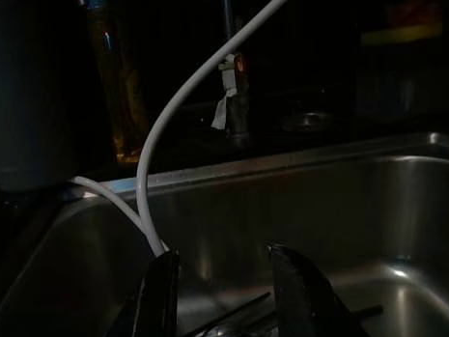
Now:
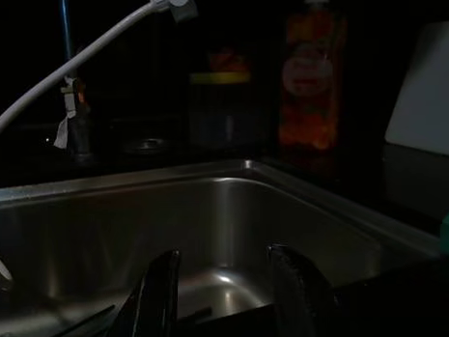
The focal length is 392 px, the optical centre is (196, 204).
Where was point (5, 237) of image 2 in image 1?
[167, 220]
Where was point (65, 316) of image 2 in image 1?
[221, 301]
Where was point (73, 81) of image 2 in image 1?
[235, 57]
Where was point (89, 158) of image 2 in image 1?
[246, 139]
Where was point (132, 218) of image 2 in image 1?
[294, 203]
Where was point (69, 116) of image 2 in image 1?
[228, 94]
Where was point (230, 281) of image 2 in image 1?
[406, 276]
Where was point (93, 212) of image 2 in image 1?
[253, 197]
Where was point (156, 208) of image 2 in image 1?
[321, 192]
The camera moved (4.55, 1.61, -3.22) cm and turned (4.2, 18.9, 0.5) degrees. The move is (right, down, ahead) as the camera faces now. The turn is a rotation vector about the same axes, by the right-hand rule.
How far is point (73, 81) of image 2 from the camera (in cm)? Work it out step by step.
Match in image 1: (235, 57)
Lens distortion: small
Corrected for the turn = (235, 57) rotated by (-4.2, -18.9, -0.5) degrees = (103, 87)
Parallax in x = 103 − 73 = 30 px
Pixels from centre = 103 − 196 = -93 px
Depth = (focal length × move right − pixels from centre × move ahead) ÷ parallax = (392 × 4.55 − (-93) × (-3.22)) ÷ 30 = (1783.6 − 299.46) ÷ 30 = 1484.14 ÷ 30 = 49.5 cm
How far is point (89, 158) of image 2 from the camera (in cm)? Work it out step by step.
Match in image 1: (246, 139)
Lens distortion: small
Corrected for the turn = (246, 139) rotated by (-4.2, -18.9, -0.5) degrees = (115, 168)
Parallax in x = 115 − 89 = 26 px
Pixels from centre = 115 − 196 = -81 px
Depth = (focal length × move right − pixels from centre × move ahead) ÷ parallax = (392 × 4.55 − (-81) × (-3.22)) ÷ 26 = (1783.6 − 260.82) ÷ 26 = 1522.78 ÷ 26 = 58.6 cm
